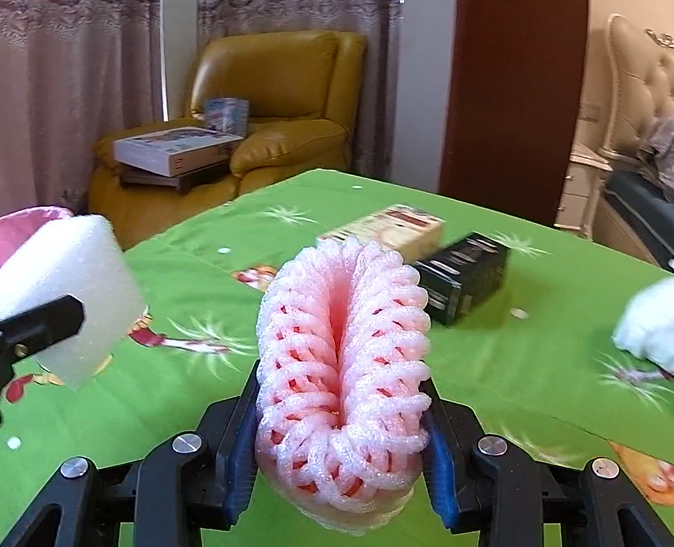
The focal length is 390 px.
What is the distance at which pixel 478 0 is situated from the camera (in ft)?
1.860

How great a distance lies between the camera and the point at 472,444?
0.075 metres

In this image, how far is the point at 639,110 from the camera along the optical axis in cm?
128.5

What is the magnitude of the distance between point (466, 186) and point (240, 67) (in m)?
1.286

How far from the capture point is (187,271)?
0.333m

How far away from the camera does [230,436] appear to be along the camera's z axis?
3.09 inches

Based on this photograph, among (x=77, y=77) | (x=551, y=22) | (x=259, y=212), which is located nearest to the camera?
(x=259, y=212)

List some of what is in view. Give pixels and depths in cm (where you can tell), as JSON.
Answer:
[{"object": "cardboard carton", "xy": [386, 227], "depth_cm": 29.6}, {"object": "pink foam fruit net", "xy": [342, 364]}]

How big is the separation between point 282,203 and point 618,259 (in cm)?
42.0

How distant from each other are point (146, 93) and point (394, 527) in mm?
1864

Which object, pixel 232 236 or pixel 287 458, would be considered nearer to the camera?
pixel 287 458

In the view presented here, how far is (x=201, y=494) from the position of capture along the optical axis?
0.208ft

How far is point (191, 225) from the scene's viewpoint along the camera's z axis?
1.376 feet

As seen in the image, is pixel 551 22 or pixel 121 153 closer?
pixel 551 22

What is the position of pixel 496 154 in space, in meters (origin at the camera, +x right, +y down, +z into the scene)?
(0.323, -0.242, 0.710)

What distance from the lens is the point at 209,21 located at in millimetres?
1666

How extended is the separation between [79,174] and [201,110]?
656 mm

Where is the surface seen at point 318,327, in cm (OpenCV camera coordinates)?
(-0.5, 1.5, 10.4)
